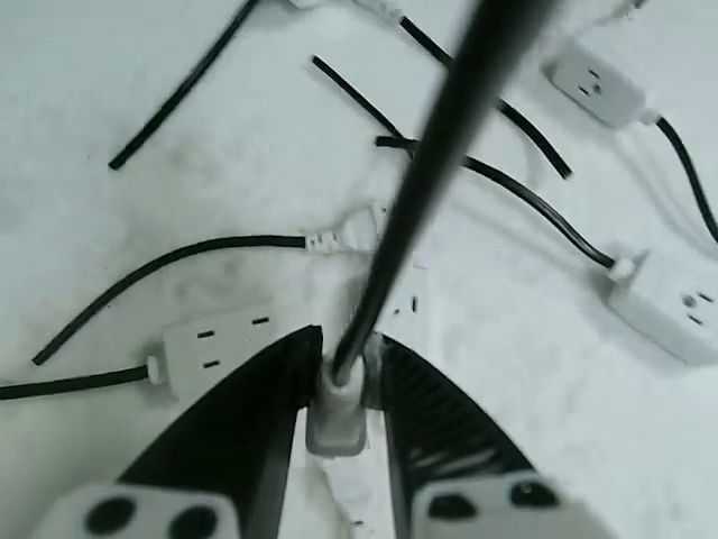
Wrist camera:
Of the pair the outlet socket @ (213, 349) and the desk @ (224, 158), the one farther out is the desk.
Straight-line distance, the surface at (306, 345) to the white plug @ (334, 418): 0.019 metres.
The surface at (385, 184) is farther from the camera than the surface at (320, 513) by 0.054 metres.
In this photo, of the surface at (491, 237) and the white plug @ (334, 418), the one closer to the camera is the white plug @ (334, 418).
The surface at (306, 345) is at a depth of 0.126 metres.
